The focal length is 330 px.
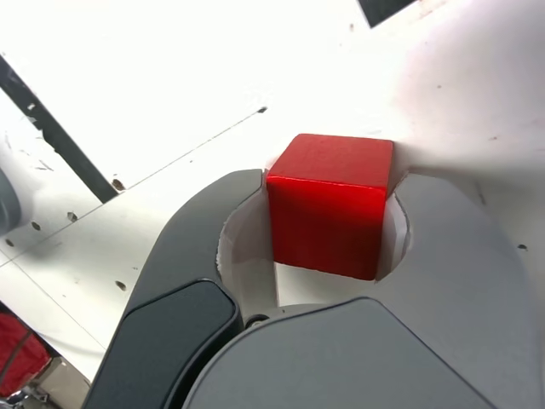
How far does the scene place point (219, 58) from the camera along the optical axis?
0.139m

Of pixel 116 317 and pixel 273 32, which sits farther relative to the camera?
pixel 116 317

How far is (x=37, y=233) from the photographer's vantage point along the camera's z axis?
0.884ft

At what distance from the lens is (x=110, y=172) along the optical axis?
7.89 inches

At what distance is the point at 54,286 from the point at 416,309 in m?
0.349

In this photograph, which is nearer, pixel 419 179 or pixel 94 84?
pixel 419 179

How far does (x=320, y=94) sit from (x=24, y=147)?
19.9 centimetres

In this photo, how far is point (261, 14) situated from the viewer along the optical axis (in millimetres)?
124

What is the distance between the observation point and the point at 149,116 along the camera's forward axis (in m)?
0.168

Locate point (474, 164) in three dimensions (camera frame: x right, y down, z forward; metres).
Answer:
(0.079, -0.016, 0.128)

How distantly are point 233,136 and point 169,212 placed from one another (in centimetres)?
7.2

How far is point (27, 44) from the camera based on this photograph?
170 millimetres

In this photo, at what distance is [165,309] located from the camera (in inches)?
2.70

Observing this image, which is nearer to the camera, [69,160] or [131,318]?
[131,318]

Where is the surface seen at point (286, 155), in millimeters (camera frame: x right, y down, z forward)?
(6, -18, 123)

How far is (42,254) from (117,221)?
4.65 inches

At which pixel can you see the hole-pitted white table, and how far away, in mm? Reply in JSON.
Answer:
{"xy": [196, 94], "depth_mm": 152}

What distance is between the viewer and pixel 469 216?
82 millimetres
